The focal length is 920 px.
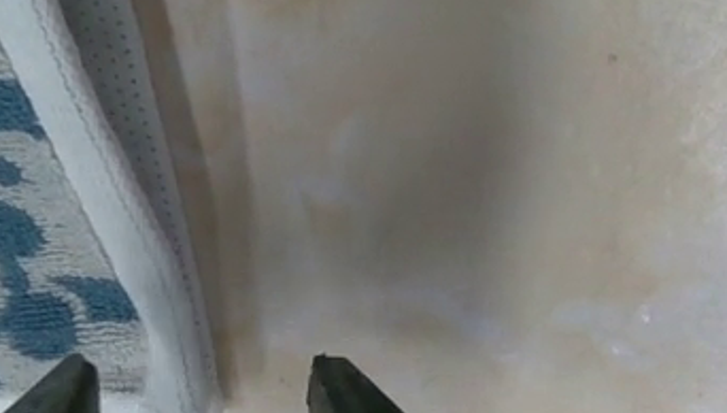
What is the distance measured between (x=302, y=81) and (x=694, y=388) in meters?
0.080

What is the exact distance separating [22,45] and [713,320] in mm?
116

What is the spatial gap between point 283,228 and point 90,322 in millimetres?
41

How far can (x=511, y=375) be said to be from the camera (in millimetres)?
161

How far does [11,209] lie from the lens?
0.513ft

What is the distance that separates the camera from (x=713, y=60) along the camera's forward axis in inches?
5.29

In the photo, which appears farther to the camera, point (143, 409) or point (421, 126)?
point (143, 409)

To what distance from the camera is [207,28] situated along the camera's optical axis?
0.144 meters

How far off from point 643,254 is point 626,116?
2.3 cm

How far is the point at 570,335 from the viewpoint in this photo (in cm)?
15.5

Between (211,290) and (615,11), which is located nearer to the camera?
(615,11)

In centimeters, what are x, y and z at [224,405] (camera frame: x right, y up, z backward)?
(-2.7, -3.8, -17.5)

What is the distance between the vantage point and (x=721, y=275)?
14.7cm

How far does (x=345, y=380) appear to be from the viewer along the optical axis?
0.128 meters

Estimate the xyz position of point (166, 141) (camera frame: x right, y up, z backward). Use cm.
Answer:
(-3.3, 1.1, -15.3)

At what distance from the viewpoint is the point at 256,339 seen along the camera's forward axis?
0.548ft

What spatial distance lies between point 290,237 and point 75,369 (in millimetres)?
45

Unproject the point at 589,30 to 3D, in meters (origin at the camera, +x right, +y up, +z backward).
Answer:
(0.031, 0.024, -0.135)

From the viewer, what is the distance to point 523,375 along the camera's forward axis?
160 millimetres

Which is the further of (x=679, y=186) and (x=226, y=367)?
(x=226, y=367)

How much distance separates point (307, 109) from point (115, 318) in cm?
5.2
